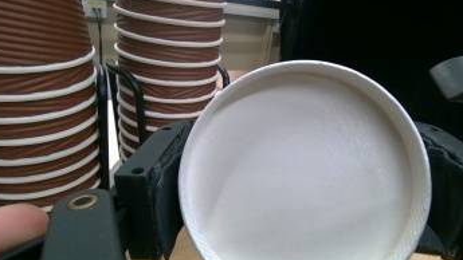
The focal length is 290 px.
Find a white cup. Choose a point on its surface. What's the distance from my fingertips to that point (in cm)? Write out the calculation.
Where the fingertips would meet: at (291, 139), depth ≈ 11.2 cm
White cup: at (303, 180), depth ≈ 8.5 cm
Ahead = object depth − fingertip depth = 8.5 − 11.2 = -2.7 cm
Right of the fingertips ≈ 0.1 cm
Down from the fingertips ≈ 1.2 cm
Straight-line distance = √(ahead² + right² + down²) = √((-2.7)² + 0.1² + 1.2²) = 3.0 cm
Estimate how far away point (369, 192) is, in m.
0.083
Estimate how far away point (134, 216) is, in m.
0.075
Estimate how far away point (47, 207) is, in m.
0.202
